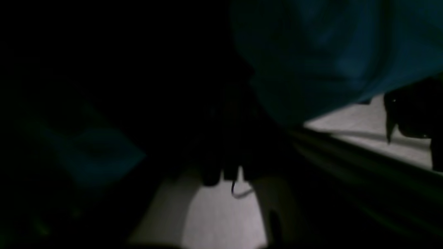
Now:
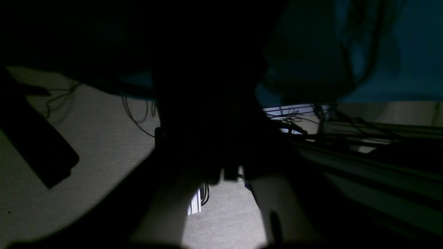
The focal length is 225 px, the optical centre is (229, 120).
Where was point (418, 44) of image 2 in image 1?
out of view
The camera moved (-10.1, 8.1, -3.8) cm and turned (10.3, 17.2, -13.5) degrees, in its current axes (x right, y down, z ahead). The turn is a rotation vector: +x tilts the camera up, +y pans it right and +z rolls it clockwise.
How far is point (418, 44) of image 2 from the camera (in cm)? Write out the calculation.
In image 1: out of view, so can't triangulate
Depth ≈ 30.6 cm
